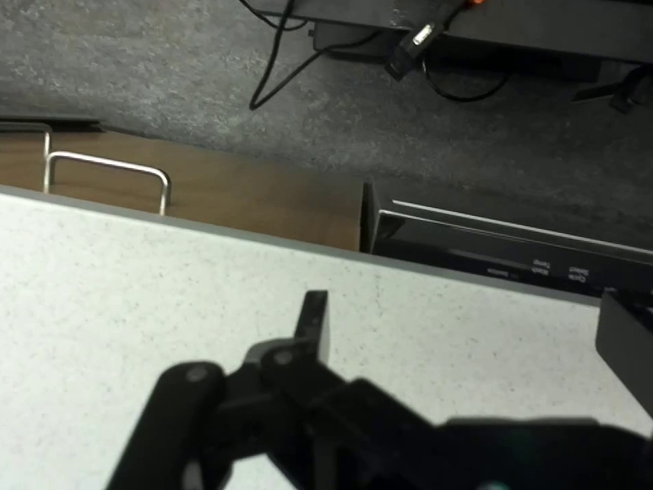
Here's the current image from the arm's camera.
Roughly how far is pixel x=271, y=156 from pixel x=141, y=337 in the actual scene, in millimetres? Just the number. 886
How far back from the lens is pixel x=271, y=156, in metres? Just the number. 1.199
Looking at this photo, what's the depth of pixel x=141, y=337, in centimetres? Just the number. 35.7
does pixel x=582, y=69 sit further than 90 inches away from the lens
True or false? false
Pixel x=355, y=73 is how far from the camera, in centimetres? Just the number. 113.6
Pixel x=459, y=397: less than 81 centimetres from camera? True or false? true
